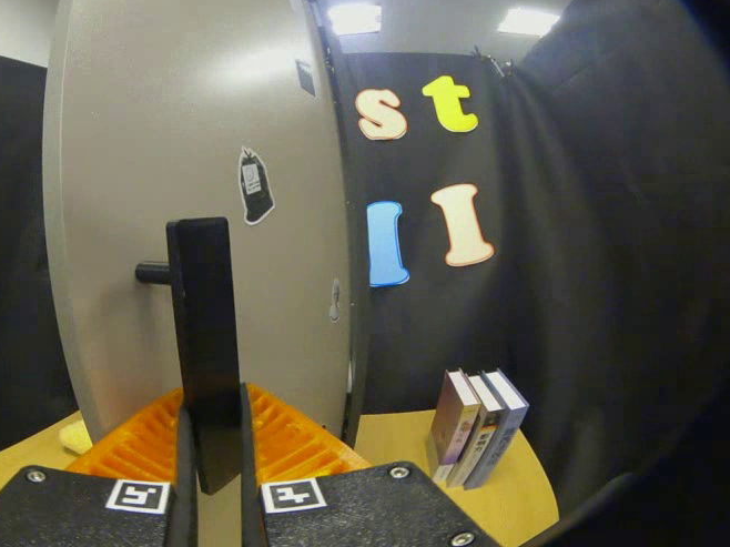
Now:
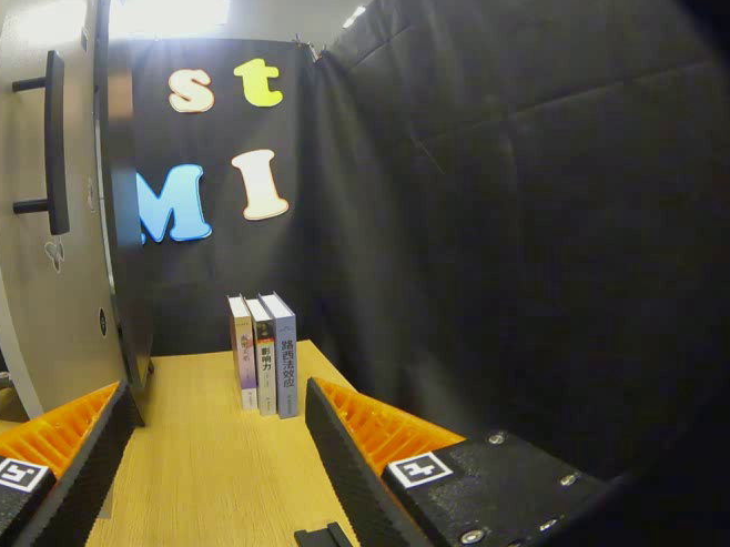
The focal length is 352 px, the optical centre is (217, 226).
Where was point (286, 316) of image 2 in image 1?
[519, 407]
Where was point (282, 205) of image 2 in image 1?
[487, 251]
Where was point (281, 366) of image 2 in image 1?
[492, 449]
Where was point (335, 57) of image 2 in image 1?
[529, 75]
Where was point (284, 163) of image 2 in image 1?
[487, 201]
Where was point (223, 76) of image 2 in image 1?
[412, 96]
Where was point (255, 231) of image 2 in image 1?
[457, 278]
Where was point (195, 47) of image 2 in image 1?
[376, 63]
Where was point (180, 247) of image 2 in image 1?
[375, 294]
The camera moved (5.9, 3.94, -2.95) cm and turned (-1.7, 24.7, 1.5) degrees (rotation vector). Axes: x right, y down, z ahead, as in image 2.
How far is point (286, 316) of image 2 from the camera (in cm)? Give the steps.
Same point in image 1: (519, 407)
Lens distortion: too large to triangulate
Depth ≈ 19.4 cm
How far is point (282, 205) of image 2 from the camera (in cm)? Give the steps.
Same point in image 1: (487, 251)
Lens distortion: too large to triangulate
Depth ≈ 41.1 cm
